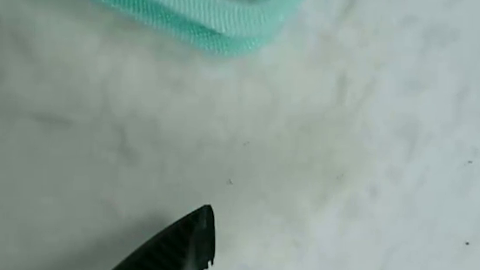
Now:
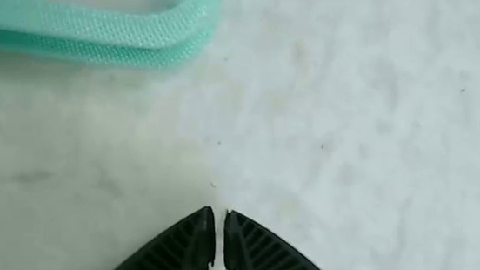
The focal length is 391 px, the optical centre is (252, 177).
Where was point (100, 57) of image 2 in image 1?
[151, 18]
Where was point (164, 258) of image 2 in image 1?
on the gripper
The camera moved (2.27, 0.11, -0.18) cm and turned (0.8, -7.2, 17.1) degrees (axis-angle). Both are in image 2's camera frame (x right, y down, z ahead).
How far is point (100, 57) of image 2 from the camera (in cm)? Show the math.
Match in image 1: (151, 18)
Lens distortion: small
With the camera's turn undone = (151, 18) rotated by (-0.8, 7.2, -17.1) degrees = (162, 57)
Parallax in x = 162 − 100 = 62 px
Pixels from centre = 162 − 252 = -90 px
Depth = (focal length × move right − pixels from centre × move ahead) ÷ parallax = (391 × 2.27 − (-90) × (-0.18)) ÷ 62 = (887.57 − 16.2) ÷ 62 = 871.37 ÷ 62 = 14.1 cm
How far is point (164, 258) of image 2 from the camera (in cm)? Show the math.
Match in image 1: it moves with the camera, so can't triangulate
Depth by eye ≈ 11.2 cm
